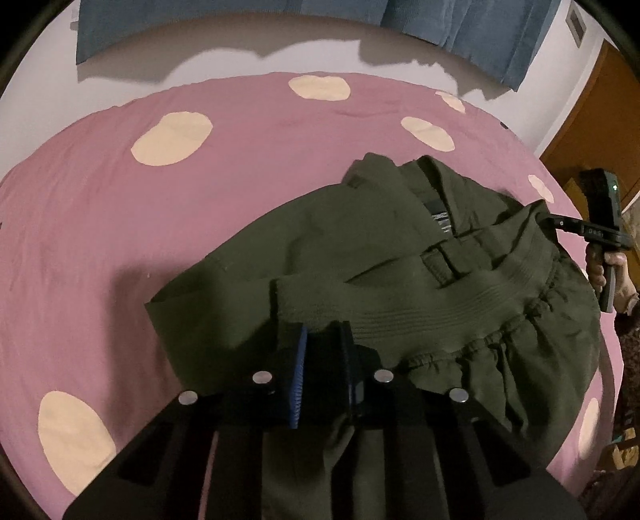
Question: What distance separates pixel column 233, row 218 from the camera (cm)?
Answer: around 18.9 cm

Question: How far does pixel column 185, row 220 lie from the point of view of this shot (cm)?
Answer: around 17.9 cm

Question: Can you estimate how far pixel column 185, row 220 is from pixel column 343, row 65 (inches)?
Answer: around 25.5 in

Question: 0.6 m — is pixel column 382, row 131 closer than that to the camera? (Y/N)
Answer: Y

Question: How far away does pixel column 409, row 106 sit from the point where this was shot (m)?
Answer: around 0.370 m

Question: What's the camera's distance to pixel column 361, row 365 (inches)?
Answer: around 3.2 in

